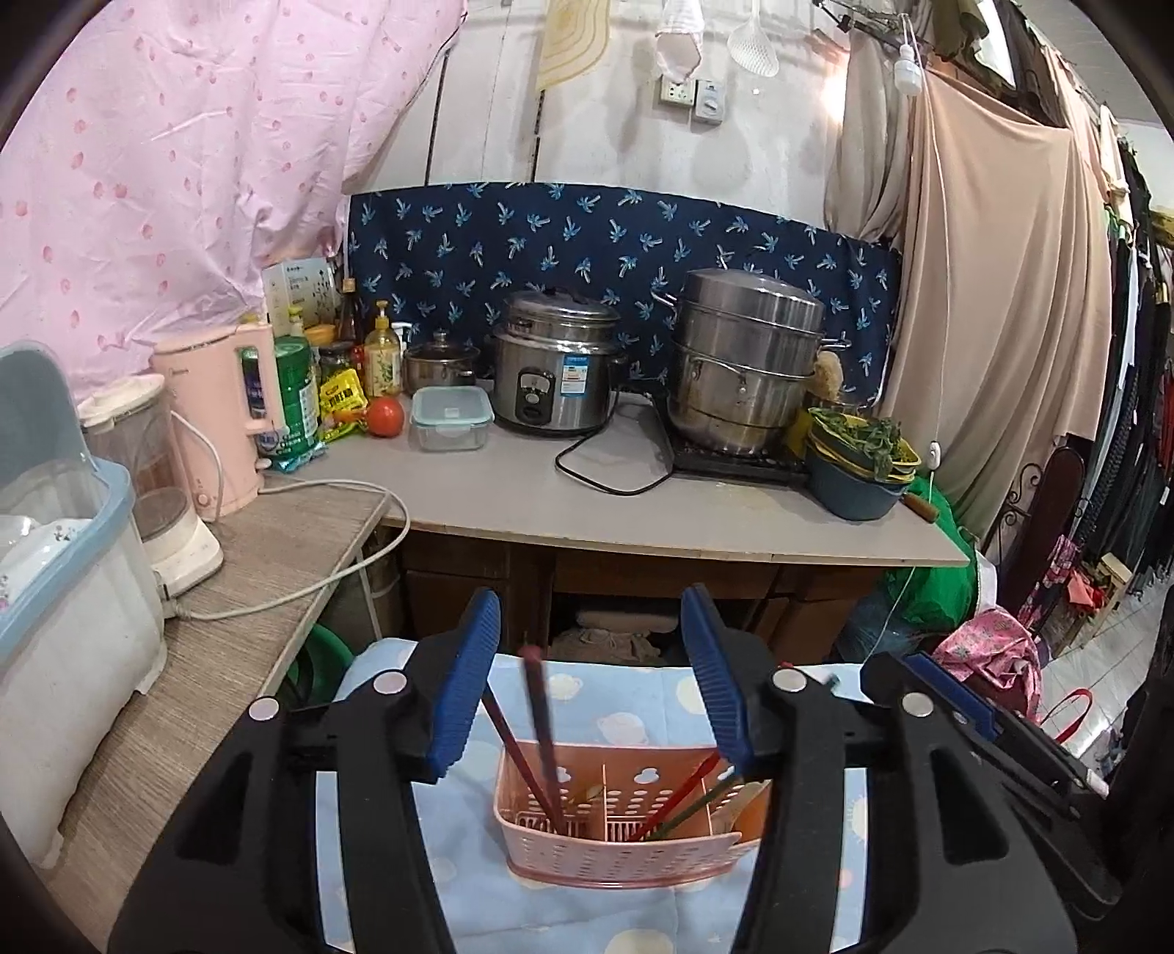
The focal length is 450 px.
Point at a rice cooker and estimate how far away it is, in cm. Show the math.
Pixel: (555, 360)
Opposite edges: (495, 357), (611, 370)
Apparent span = sqrt((611 - 495)^2 + (370 - 357)^2) = 117 px
Actual span ≈ 22.6 cm
Depth = focal length * actual span / apparent span = 450 * 22.6 / 117 = 86.9 cm
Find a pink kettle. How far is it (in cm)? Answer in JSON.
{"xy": [221, 419], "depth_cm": 43.8}
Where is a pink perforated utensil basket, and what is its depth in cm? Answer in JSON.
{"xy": [624, 845], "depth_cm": 17.7}
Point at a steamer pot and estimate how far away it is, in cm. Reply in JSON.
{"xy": [749, 360], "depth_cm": 71.5}
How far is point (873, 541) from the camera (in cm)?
68.5
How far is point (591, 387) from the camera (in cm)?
85.3
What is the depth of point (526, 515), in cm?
64.2
